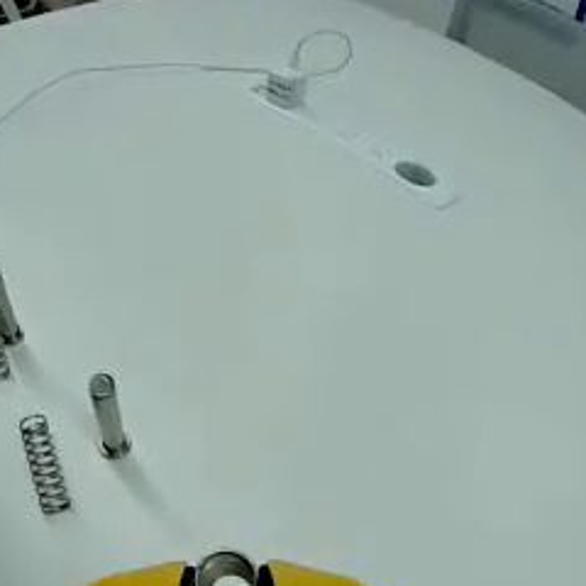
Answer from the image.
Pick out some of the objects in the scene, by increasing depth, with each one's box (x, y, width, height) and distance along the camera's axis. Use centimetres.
metal spring: [20, 413, 51, 102], 24.1 cm
white power strip: [254, 71, 207, 139], 46.5 cm

